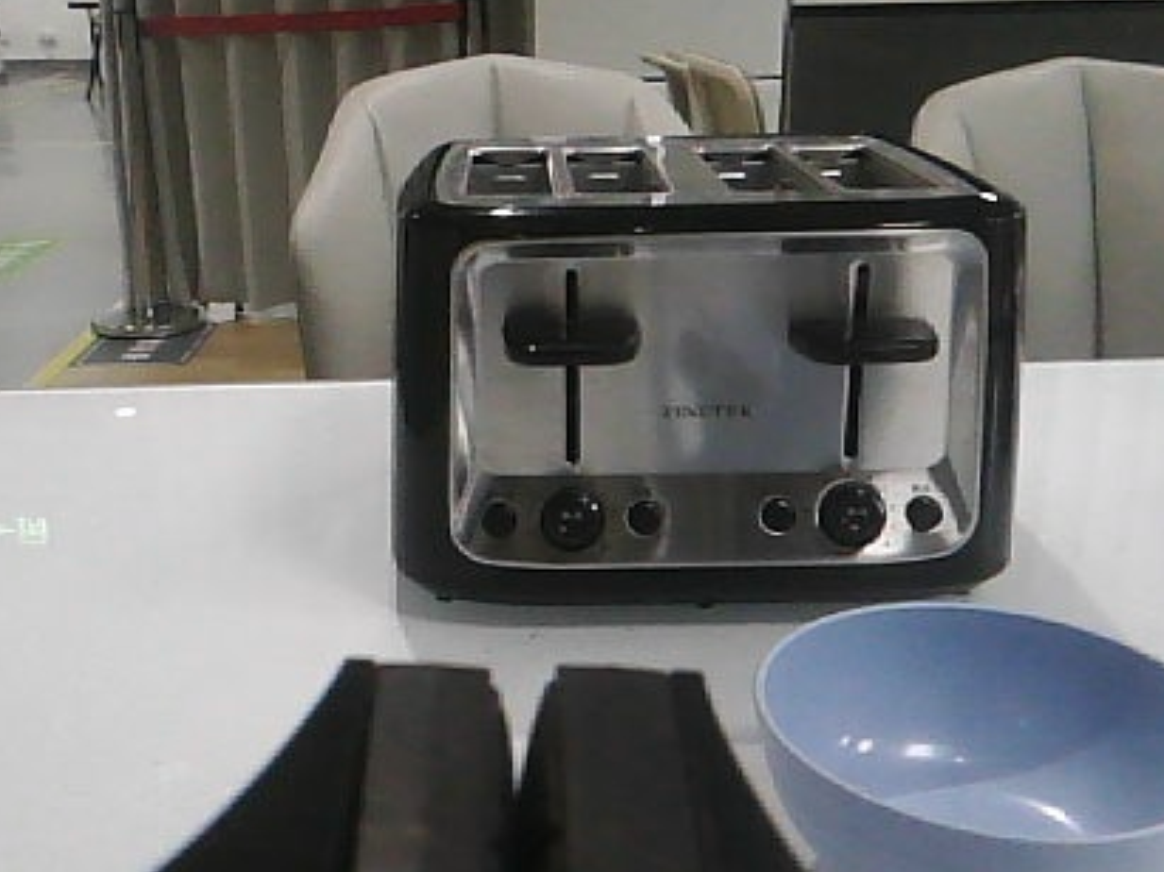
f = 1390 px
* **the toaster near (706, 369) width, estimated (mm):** 253
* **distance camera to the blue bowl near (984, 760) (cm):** 46.0
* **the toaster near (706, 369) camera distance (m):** 0.563
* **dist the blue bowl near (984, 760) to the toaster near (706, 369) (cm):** 18.7
